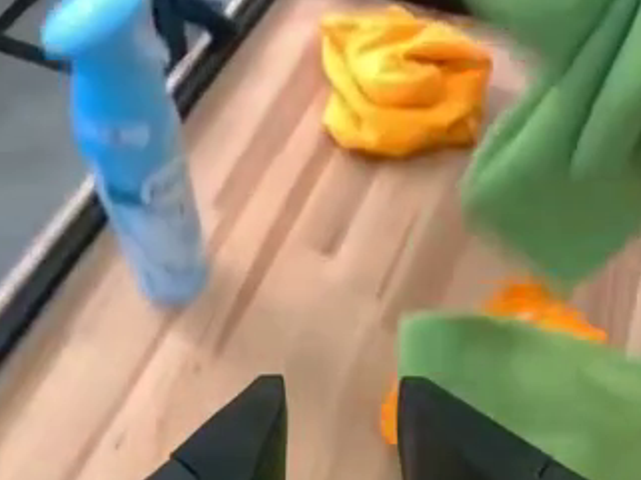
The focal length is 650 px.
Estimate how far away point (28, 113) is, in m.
1.84
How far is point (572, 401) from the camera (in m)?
0.39
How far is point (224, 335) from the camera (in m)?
0.48
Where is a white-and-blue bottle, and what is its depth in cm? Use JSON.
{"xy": [96, 31], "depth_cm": 30.3}
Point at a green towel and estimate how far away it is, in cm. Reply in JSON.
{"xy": [576, 399], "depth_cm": 39.0}
